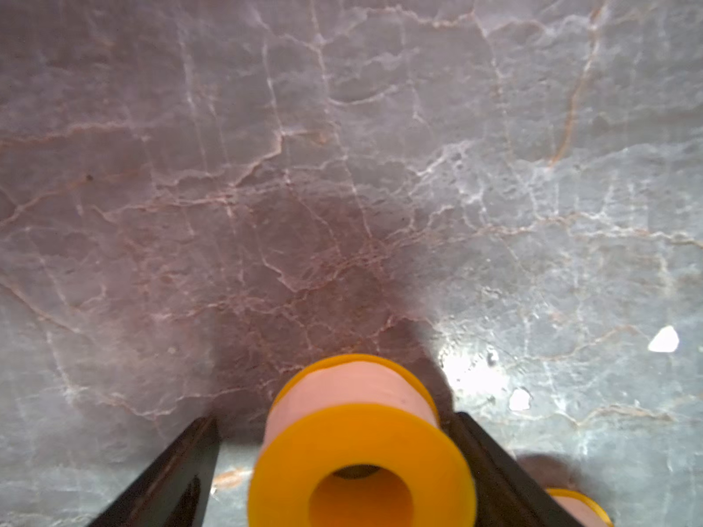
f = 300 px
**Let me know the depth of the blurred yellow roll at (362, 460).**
~7.2 cm

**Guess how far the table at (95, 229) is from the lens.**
~7.9 cm

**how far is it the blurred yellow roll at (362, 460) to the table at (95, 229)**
~9.3 cm

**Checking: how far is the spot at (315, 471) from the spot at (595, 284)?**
~9.5 cm

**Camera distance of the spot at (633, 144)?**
~8.9 cm

